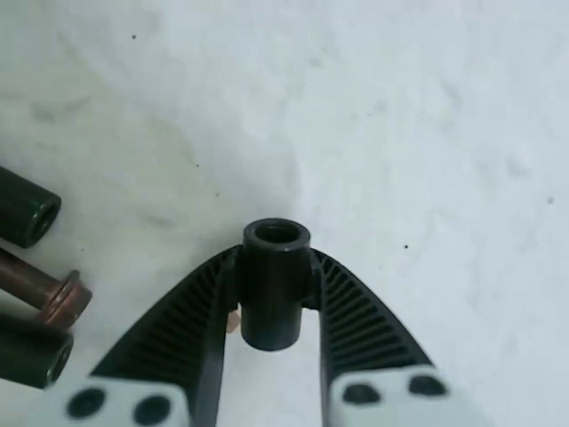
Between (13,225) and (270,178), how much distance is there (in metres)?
0.075

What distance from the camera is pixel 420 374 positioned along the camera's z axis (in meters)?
0.080

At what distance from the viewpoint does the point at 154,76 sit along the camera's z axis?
0.416ft

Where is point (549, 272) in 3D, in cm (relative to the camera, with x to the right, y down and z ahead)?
(9.2, 2.1, 14.5)

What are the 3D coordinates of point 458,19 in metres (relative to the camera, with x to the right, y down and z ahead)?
(0.052, -0.061, 0.126)

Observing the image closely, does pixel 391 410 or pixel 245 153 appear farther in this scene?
pixel 245 153

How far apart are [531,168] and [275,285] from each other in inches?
3.78

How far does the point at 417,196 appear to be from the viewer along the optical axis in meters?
0.138

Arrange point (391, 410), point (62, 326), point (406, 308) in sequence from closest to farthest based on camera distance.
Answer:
point (391, 410) < point (62, 326) < point (406, 308)

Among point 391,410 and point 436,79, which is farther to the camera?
point 436,79

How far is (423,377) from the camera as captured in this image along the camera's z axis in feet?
0.258

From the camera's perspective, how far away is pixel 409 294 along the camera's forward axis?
0.145 meters

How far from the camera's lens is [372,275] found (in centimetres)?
14.3

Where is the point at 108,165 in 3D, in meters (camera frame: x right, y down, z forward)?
(-0.061, -0.016, 0.131)

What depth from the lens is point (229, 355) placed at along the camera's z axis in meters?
0.145

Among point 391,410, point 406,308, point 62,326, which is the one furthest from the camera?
point 406,308

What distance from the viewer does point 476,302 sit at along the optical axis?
14.6 centimetres

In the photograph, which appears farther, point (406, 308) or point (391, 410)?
point (406, 308)

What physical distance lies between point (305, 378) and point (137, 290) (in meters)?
0.069

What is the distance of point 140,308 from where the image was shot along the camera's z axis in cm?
14.2

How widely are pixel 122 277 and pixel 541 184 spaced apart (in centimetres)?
14.8

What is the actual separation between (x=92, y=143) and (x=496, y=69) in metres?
0.133

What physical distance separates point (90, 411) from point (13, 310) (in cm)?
8.2
